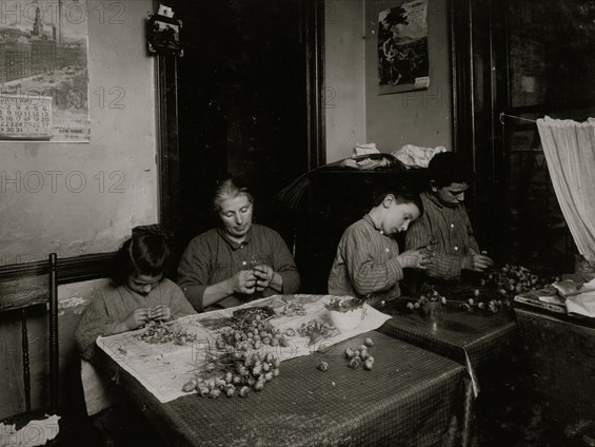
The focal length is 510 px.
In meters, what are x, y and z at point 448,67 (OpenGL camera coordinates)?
(1.09, 1.12, -3.66)

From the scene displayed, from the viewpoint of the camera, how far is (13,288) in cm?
246

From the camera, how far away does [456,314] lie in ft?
7.62

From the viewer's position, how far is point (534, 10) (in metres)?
3.46

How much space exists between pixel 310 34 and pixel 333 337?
2.86 meters

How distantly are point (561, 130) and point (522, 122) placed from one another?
68 cm

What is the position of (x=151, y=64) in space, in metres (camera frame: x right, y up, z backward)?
(-0.93, 1.00, -3.20)

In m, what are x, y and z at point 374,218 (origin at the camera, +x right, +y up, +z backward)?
(0.44, 0.03, -2.92)

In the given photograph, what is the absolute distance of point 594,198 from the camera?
2.64 metres

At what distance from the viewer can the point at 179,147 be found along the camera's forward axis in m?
3.45

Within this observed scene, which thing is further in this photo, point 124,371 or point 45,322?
point 45,322

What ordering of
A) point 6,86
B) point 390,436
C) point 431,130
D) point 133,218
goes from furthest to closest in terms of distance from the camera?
point 431,130 → point 133,218 → point 6,86 → point 390,436

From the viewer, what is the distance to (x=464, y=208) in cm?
361

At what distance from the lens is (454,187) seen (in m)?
3.29

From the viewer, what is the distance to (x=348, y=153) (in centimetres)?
436

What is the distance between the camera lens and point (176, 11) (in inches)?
131

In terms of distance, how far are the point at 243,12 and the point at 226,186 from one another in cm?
165

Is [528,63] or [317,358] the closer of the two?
[317,358]

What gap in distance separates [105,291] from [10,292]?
1.45 feet

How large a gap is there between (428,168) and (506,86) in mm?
794

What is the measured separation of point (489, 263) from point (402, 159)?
109cm

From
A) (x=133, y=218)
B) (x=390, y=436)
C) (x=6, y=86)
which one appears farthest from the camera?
(x=133, y=218)

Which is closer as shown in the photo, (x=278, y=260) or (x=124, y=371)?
(x=124, y=371)
